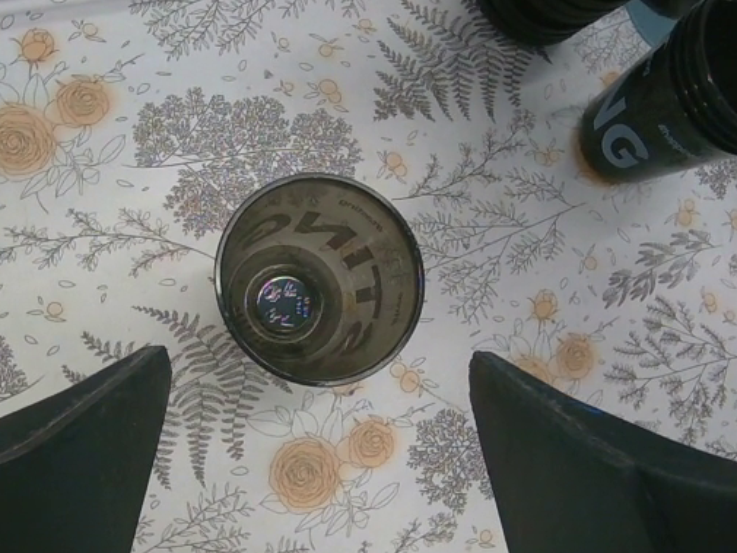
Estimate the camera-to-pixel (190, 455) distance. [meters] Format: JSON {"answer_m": 0.294}
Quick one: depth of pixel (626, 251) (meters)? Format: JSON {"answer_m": 0.404}
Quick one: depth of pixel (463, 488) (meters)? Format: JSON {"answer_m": 0.339}
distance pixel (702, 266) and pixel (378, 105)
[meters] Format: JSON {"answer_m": 0.258}
